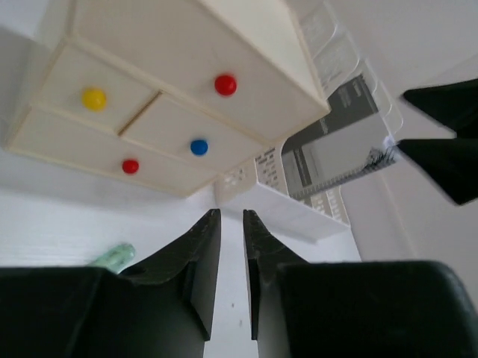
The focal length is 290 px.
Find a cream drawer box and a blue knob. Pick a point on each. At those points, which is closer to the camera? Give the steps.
Cream drawer box: pixel (48, 137), depth ≈ 28.0 cm
Blue knob: pixel (199, 147), depth ≈ 31.5 cm
Comparison: 28.0 < 31.5
Closer to the camera: cream drawer box
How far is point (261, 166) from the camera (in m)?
0.560
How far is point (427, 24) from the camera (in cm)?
65.1
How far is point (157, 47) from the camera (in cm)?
21.1
